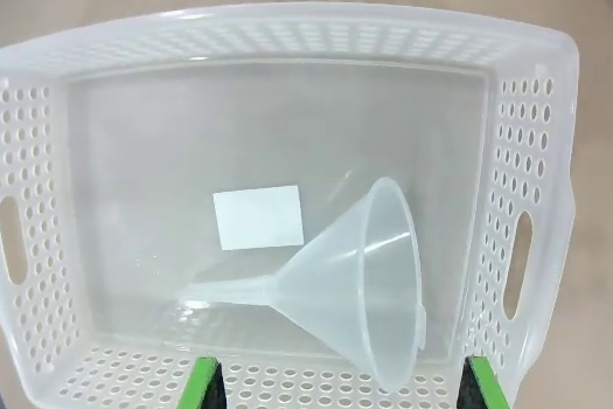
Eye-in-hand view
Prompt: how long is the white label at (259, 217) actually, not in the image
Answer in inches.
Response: Estimated 2.0 in.

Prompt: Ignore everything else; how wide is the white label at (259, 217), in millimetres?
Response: About 35 mm.

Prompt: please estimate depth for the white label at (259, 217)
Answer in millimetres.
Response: The depth is 246 mm.

